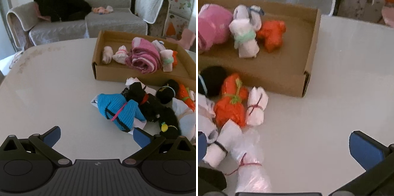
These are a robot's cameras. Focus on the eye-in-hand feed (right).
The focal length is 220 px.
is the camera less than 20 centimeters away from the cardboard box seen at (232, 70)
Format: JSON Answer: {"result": false}
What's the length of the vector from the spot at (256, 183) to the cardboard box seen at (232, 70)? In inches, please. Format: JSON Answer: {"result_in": 6.7}
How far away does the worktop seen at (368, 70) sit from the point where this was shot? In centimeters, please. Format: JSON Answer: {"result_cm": 39.2}
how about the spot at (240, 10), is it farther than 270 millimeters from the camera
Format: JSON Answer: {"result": true}
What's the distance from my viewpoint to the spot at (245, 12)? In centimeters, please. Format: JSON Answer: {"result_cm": 37.0}
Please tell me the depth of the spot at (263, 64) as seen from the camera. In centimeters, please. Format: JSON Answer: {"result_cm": 36.2}
